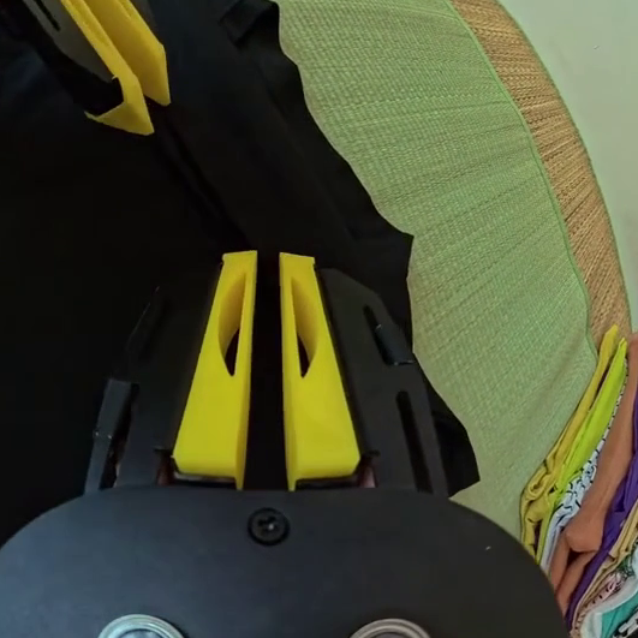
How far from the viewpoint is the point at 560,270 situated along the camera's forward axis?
0.430m

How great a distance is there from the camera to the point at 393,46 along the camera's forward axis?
0.301m

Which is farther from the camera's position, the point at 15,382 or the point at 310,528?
the point at 15,382

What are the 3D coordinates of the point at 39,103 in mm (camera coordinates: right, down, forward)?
(-184, -141, 140)

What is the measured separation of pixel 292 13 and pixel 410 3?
0.721 ft

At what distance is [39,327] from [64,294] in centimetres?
2.6

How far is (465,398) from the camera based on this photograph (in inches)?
12.39

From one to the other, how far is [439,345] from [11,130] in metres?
0.378

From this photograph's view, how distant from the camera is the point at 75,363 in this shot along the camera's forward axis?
0.163m

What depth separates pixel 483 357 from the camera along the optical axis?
1.084 feet

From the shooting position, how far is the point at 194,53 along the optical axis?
7.06 inches

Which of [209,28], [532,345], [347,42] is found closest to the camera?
[209,28]

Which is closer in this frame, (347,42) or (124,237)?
(124,237)

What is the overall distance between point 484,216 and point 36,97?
0.431m

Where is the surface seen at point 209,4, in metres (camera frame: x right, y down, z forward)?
(-0.082, -0.265, 0.192)

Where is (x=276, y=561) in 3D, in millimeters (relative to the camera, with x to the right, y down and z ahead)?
(-5, 39, 47)

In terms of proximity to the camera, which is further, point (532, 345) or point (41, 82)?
point (532, 345)

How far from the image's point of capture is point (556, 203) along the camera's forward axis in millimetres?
444

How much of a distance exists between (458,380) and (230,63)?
13.09 inches

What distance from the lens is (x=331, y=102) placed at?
25.6cm

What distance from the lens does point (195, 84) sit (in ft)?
0.594

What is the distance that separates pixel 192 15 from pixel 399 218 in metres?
0.246

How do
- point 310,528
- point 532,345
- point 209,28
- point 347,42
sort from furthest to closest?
point 532,345
point 347,42
point 209,28
point 310,528
